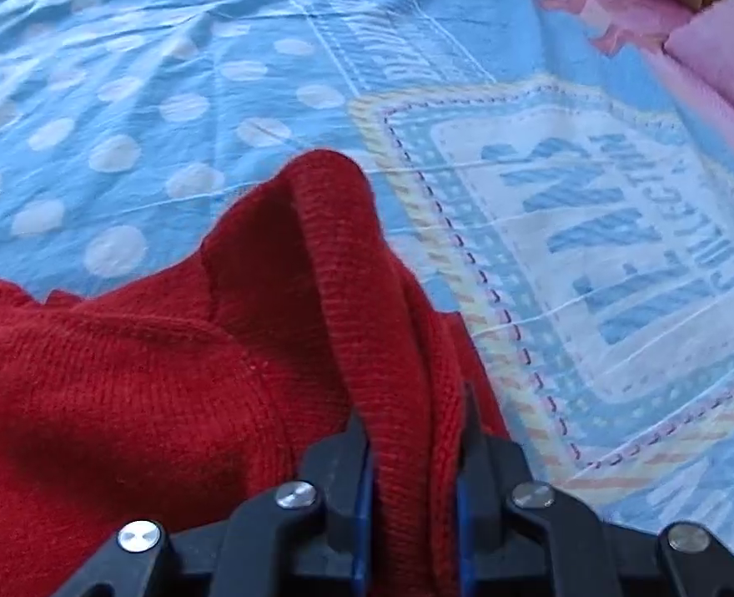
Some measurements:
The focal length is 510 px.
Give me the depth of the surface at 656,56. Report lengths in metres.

about 0.492m

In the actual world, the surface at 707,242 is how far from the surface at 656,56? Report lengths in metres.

about 0.347m

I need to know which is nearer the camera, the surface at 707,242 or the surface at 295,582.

the surface at 295,582

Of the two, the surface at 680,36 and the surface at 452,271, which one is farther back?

the surface at 680,36

